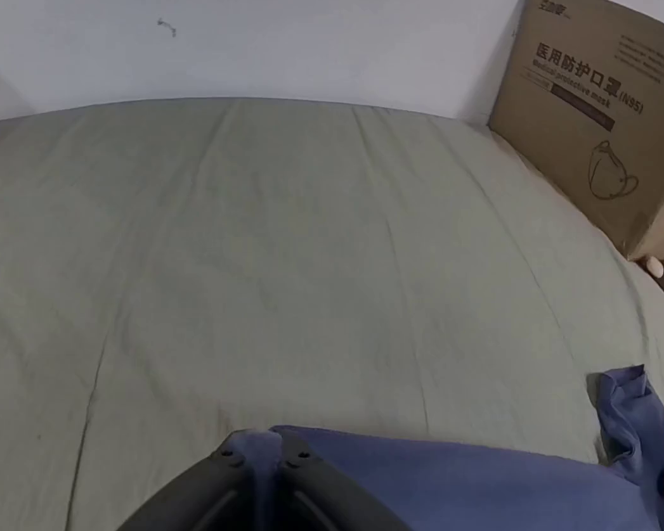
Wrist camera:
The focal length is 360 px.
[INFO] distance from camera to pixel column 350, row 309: 0.351 meters
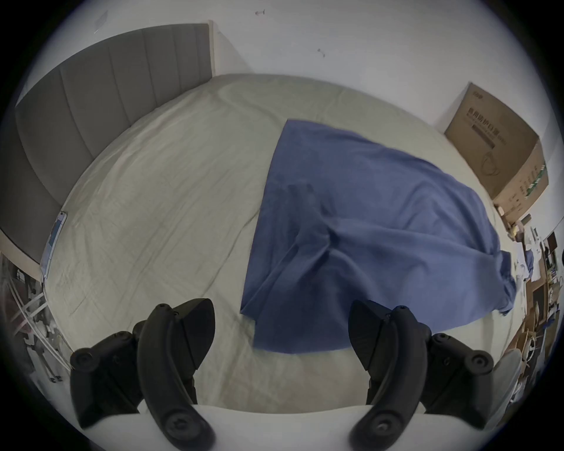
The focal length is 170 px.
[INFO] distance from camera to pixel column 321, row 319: 0.121 meters
